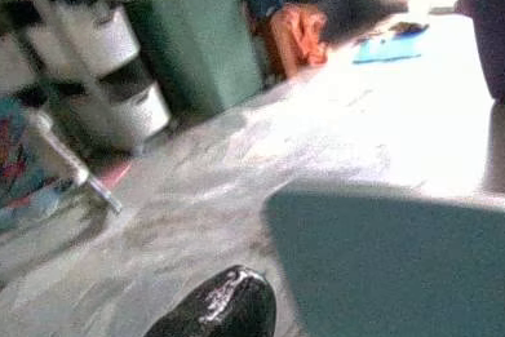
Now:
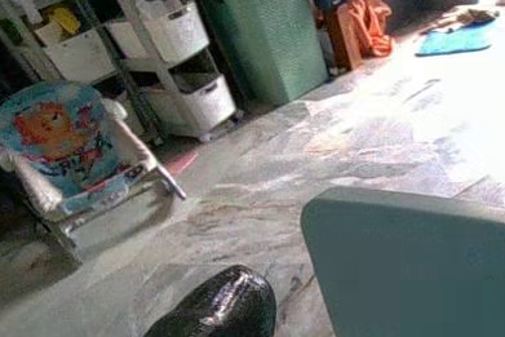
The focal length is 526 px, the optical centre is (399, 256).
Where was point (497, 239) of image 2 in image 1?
[454, 220]
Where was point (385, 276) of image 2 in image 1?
[349, 263]
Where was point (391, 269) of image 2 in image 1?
[355, 255]
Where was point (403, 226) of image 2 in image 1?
[365, 213]
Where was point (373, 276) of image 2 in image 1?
[337, 264]
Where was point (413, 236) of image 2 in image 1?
[375, 222]
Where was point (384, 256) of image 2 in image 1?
[347, 243]
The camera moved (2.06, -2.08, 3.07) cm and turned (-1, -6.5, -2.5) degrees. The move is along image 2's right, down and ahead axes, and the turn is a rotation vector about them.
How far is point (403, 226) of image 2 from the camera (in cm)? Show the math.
In image 1: (365, 213)
Lens distortion: small
With the camera's turn undone = (365, 213) rotated by (1, 6.5, 2.5) degrees = (427, 204)
Parallax in x = 427 − 403 = 24 px
Pixels from centre = 427 − 399 = 28 px
Depth = (focal length × move right − pixels from centre × move ahead) / parallax = (526 × 2.06 − 28 × 3.07) / 24 = (1083.56 − 85.96) / 24 = 997.6 / 24 = 41.6 cm
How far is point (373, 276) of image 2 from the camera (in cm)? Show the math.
In image 1: (337, 264)
Lens distortion: small
With the camera's turn undone = (337, 264) rotated by (1, 6.5, 2.5) degrees = (397, 253)
Parallax in x = 397 − 373 = 24 px
Pixels from centre = 397 − 399 = -2 px
Depth = (focal length × move right − pixels from centre × move ahead) / parallax = (526 × 2.06 − (-2) × 3.07) / 24 = (1083.56 − (-6.14)) / 24 = 1089.7 / 24 = 45.4 cm
